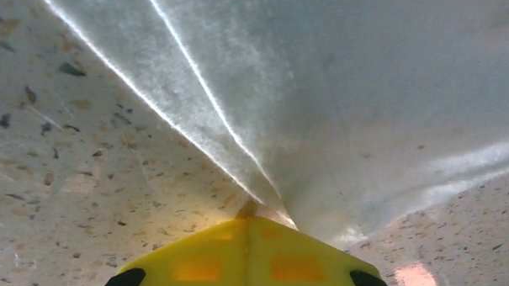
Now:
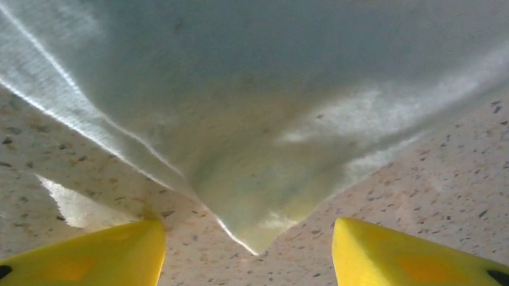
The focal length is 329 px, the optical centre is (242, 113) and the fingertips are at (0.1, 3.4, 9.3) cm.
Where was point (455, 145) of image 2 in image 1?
[493, 187]
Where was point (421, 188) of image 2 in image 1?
[449, 222]
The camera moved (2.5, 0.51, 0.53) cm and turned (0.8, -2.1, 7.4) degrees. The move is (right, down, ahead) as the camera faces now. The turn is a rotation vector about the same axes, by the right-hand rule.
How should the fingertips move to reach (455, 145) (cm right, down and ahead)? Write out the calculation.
In image 1: (493, 187)
Lens distortion: small
Without the rotation = (493, 187) rotated by (-0.8, 2.1, -7.4) degrees = (521, 159)
Parallax in x = 521 - 455 = 66 px
Pixels from centre = 521 - 242 = 279 px
Depth = (focal length * move right - pixels from centre * move ahead) / parallax = (329 * 2.5 - 279 * 0.53) / 66 = (822.5 - 147.87) / 66 = 674.63 / 66 = 10.2 cm
Right of the camera = (x - centre x) * depth / focal length = (455 - 242) * 10.2 / 329 = 6.6 cm
Down from the camera = (y - centre y) * depth / focal length = (145 - 113) * 10.2 / 329 = 1.0 cm
Offset = (right, down, depth) - fingertips = (6.6, 1.0, 10.2) - (0.1, 3.4, 9.3) = (6.5, -2.4, 0.9) cm
If I closed now, would that point be between the fingertips? no
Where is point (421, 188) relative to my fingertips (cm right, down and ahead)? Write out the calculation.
In image 1: (449, 222)
Lens distortion: small
Without the rotation = (449, 222) rotated by (-0.8, 2.1, -7.4) degrees = (480, 201)
Parallax in x = 480 - 421 = 59 px
Pixels from centre = 480 - 242 = 238 px
Depth = (focal length * move right - pixels from centre * move ahead) / parallax = (329 * 2.5 - 238 * 0.53) / 59 = (822.5 - 126.14) / 59 = 696.36 / 59 = 11.8 cm
Right of the camera = (x - centre x) * depth / focal length = (421 - 242) * 11.8 / 329 = 6.4 cm
Down from the camera = (y - centre y) * depth / focal length = (188 - 113) * 11.8 / 329 = 2.7 cm
Offset = (right, down, depth) - fingertips = (6.4, 2.7, 11.8) - (0.1, 3.4, 9.3) = (6.3, -0.7, 2.5) cm
If I closed now, would that point be between the fingertips? no
